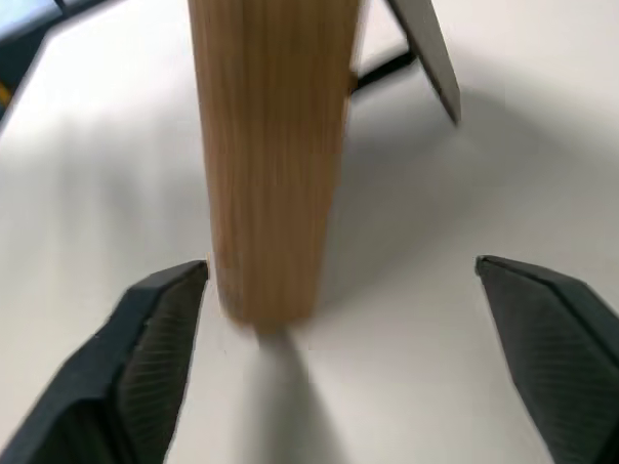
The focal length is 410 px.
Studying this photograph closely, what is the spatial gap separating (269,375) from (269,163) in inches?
2.40

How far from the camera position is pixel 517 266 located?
8.7 centimetres

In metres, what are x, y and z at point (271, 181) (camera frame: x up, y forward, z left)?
(0.012, 0.099, 0.009)

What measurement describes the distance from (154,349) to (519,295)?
0.235ft

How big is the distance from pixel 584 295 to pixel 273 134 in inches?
2.75

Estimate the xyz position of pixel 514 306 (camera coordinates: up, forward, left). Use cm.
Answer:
(-1.6, 8.5, -4.3)

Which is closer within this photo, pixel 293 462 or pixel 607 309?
pixel 607 309

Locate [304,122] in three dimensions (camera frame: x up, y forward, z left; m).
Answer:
(0.025, 0.094, 0.001)

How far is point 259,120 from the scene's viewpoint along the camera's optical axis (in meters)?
0.092

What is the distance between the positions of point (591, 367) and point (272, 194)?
7.2 cm

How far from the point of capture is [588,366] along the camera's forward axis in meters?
0.064

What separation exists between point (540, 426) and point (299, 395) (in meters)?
0.058

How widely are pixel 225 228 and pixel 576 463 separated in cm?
8.8

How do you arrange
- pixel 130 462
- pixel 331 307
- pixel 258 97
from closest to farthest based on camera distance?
pixel 130 462, pixel 258 97, pixel 331 307

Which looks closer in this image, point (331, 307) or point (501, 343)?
point (501, 343)

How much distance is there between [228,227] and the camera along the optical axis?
10.7cm

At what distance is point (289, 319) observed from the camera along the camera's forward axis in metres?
0.123

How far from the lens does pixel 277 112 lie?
0.300 feet

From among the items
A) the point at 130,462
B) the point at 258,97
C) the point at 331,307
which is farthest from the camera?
the point at 331,307

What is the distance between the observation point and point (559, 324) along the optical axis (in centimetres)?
7.1

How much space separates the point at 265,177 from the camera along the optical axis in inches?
3.88

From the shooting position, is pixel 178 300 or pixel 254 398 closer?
pixel 178 300

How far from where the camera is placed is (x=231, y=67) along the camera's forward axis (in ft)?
0.288
